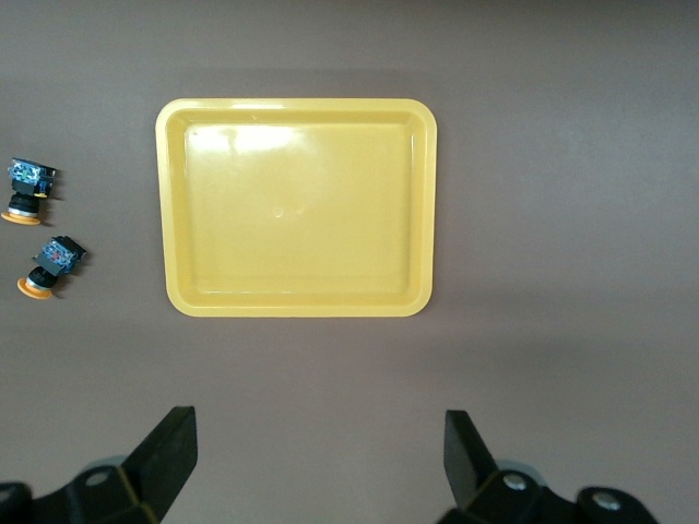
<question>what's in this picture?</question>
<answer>a yellow tray sits on a grey surface with two small dark and blue gadgets with orange ends to its left, and black gripper parts show at the bottom.</answer>
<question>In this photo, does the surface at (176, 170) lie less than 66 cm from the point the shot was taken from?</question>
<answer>yes</answer>
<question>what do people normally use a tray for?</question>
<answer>holding or carrying things</answer>
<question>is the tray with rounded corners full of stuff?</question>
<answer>no, the tray is empty.</answer>
